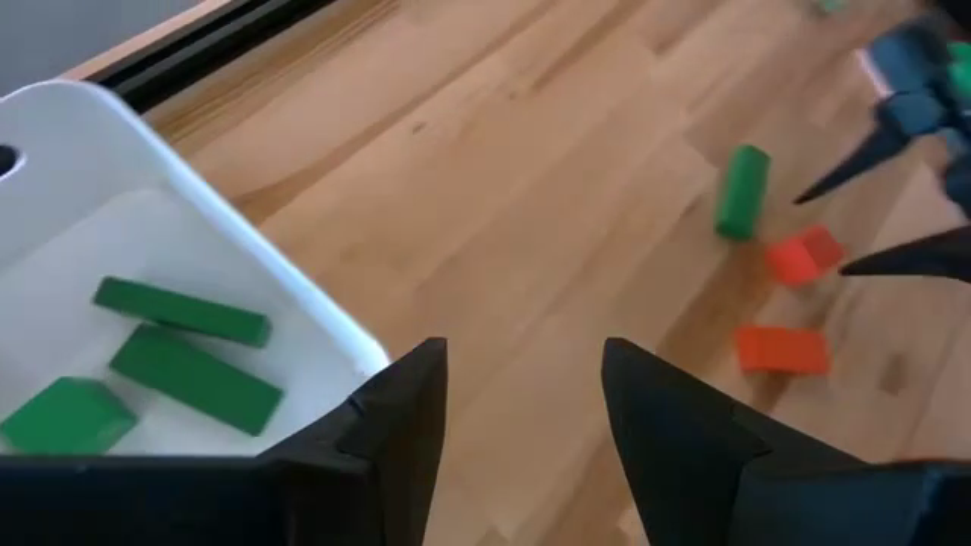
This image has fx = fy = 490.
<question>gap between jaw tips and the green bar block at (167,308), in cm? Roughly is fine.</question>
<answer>Around 21 cm</answer>
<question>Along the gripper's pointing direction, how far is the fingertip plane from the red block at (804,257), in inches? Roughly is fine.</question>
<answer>Around 9 in</answer>
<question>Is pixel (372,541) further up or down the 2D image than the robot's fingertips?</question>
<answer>Down</answer>
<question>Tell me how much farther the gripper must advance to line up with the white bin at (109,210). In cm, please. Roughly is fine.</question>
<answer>Around 16 cm</answer>
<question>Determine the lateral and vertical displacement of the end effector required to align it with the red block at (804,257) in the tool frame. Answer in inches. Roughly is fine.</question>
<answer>8 in to the right, 2 in down</answer>
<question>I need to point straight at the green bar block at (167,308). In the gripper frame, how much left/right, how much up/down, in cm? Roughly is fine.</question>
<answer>17 cm to the left, 4 cm down</answer>
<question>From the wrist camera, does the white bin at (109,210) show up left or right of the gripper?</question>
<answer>Left</answer>
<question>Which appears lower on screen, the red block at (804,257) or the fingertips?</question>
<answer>The fingertips</answer>
